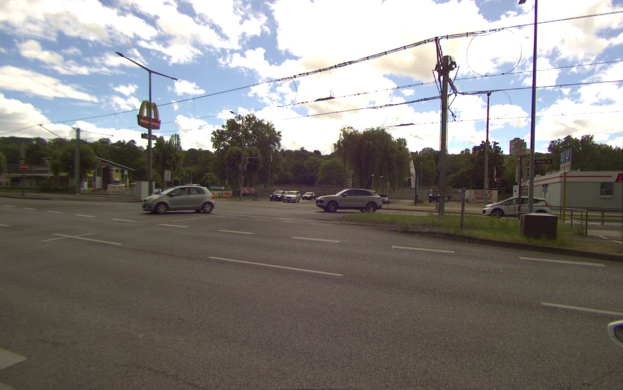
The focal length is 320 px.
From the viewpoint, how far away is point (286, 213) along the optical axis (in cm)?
1846

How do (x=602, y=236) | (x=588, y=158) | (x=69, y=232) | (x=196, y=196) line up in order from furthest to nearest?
1. (x=588, y=158)
2. (x=196, y=196)
3. (x=602, y=236)
4. (x=69, y=232)

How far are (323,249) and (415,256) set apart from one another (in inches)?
83.9

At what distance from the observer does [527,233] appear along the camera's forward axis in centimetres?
889

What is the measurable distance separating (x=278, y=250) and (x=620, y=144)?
105m

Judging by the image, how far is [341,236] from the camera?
989cm

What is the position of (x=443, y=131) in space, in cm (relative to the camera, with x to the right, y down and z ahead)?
(650, -317, 1604)

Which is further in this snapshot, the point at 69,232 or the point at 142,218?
the point at 142,218

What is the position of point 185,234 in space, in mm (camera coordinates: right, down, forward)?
(-3927, 1076, 9764)

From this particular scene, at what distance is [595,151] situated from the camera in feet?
234

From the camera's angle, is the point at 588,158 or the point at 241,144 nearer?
the point at 241,144

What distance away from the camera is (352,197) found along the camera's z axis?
23037 mm

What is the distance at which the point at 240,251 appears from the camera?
7.42 meters

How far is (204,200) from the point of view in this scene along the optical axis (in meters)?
18.2

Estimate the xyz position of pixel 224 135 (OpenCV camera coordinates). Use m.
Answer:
(-18.31, -12.09, 65.35)

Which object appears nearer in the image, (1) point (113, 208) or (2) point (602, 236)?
(2) point (602, 236)

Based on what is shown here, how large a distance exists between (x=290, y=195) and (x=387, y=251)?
39883 mm

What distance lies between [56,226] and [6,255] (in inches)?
190

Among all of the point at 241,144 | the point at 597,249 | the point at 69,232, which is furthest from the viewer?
the point at 241,144

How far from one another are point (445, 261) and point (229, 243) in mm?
5185

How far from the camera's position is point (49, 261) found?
20.2 ft

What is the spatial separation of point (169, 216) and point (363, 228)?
8.89 meters

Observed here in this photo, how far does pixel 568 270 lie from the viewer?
624 centimetres
